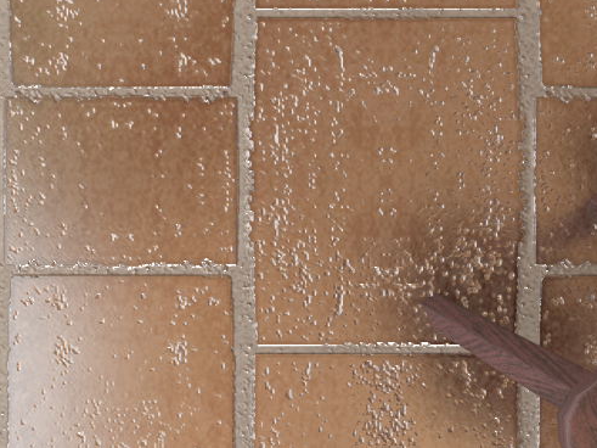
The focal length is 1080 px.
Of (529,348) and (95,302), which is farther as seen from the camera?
(95,302)

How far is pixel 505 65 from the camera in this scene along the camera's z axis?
1669 mm

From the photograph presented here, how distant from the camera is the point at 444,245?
1.67 meters

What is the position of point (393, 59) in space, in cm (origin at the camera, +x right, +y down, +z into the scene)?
(15, -25, 167)

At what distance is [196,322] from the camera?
65.5 inches

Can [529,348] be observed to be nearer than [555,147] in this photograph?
Yes

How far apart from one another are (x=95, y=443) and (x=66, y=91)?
54 cm

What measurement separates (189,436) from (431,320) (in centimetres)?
41

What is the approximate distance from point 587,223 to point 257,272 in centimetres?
52

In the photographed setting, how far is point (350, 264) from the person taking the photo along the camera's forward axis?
167 cm

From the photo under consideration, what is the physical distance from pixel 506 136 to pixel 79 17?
68 centimetres

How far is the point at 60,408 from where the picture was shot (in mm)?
1662

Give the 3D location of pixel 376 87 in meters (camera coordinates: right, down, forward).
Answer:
(0.12, -0.21, 1.67)

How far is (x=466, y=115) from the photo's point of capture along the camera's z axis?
5.47 feet

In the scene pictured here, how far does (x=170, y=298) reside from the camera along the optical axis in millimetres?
1664

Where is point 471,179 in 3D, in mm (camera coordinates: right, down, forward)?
(266, -69, 1667)

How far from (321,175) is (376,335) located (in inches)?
10.2

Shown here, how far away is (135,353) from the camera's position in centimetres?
166

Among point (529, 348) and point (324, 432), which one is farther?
point (324, 432)

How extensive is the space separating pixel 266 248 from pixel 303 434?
291 millimetres

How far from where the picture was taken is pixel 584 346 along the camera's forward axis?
1.67m
